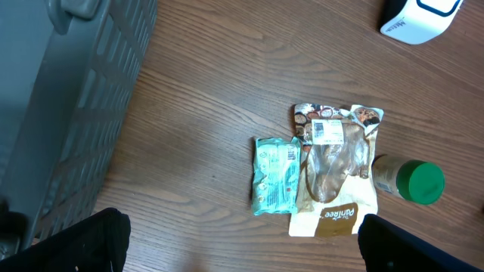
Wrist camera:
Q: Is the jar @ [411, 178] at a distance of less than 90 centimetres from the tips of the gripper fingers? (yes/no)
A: yes
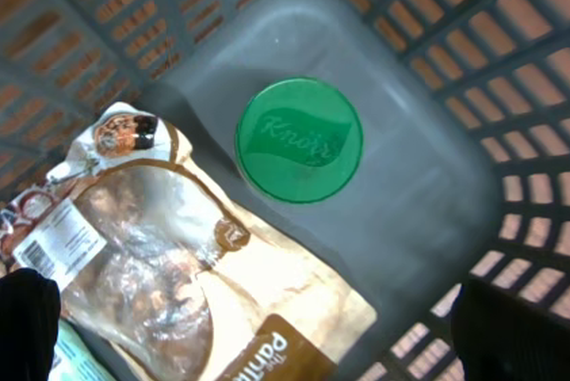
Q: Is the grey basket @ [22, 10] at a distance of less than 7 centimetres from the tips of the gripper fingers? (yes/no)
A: no
